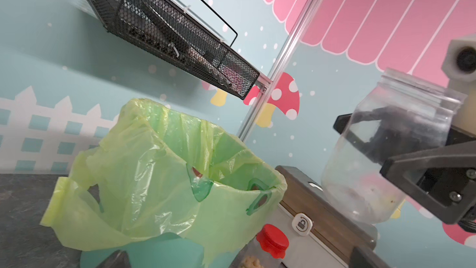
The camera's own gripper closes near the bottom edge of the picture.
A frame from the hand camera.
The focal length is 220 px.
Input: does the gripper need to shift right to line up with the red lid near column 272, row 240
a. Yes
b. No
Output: a
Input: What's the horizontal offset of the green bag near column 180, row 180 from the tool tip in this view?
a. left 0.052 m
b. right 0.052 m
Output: a
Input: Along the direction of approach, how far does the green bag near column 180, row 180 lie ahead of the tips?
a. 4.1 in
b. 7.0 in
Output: a
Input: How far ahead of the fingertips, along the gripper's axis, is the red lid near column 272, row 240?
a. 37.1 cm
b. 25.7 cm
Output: b
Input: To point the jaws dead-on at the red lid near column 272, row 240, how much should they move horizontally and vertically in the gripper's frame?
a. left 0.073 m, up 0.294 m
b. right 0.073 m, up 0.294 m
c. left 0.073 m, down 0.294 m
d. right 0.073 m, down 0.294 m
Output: d
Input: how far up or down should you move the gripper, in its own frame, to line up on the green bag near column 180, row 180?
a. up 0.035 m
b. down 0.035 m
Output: b
